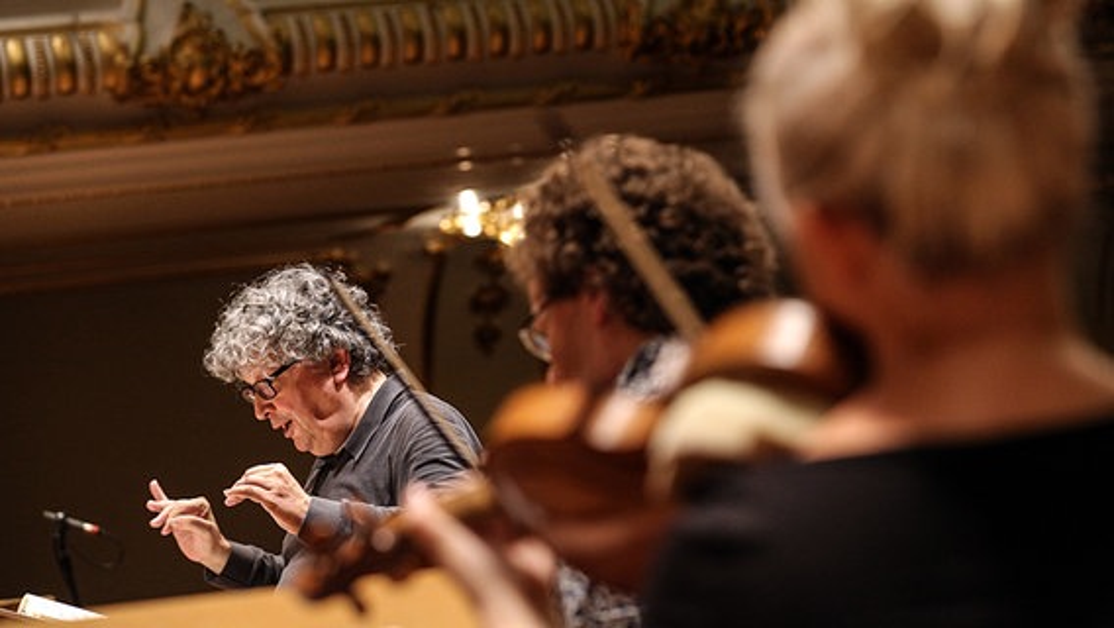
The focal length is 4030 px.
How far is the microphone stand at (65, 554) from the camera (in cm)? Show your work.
Opposite edges: (60, 513), (70, 603)
Actual size: about 14.2 cm
Apparent size = sqrt((70 - 60)^2 + (603 - 513)^2) = 91 px
Depth = focal length * actual size / apparent size = 4030 * 14.2 / 91 = 628.9 cm
